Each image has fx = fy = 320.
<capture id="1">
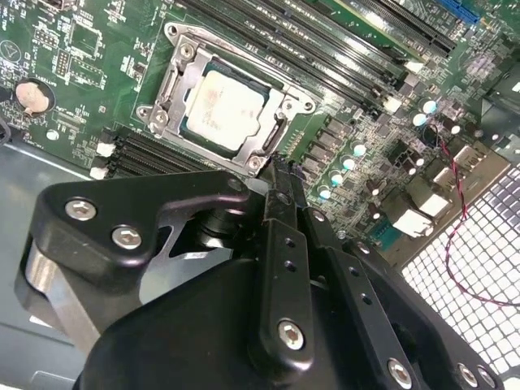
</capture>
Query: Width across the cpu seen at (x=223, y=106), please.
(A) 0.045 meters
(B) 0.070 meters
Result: A
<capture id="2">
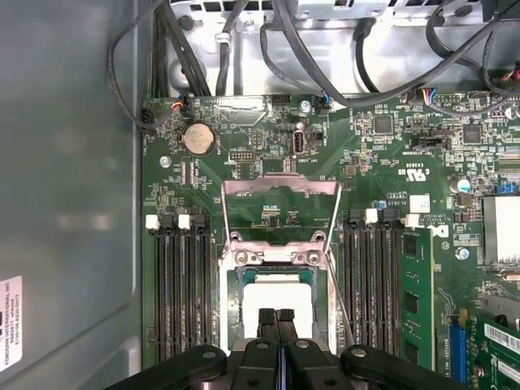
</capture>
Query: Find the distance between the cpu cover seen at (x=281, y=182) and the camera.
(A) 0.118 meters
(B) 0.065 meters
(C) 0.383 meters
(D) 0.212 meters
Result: D
